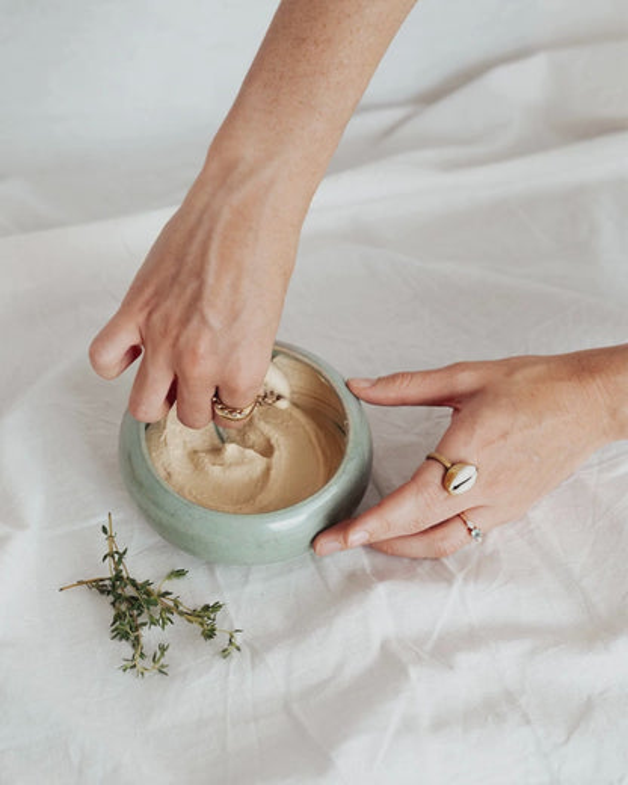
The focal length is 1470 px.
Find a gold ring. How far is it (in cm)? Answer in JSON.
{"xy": [456, 474], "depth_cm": 72.5}
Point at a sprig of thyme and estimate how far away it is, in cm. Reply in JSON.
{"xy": [148, 610], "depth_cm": 71.5}
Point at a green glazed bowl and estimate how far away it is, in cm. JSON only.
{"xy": [267, 524], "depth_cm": 71.0}
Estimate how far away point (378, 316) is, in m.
0.905
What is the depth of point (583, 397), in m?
0.763
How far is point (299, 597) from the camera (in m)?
0.749
